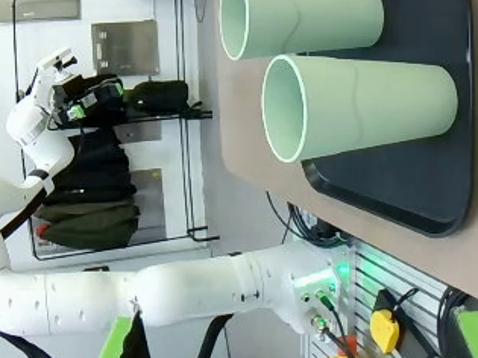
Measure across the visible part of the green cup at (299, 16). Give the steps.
Physical span ≈ 17.1 cm
Edges: (220, 16), (383, 16)
Span in the image = 383 − 220 = 163 px
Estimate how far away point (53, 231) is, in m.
3.656
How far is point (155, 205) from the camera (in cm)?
407.6
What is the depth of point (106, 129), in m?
3.804
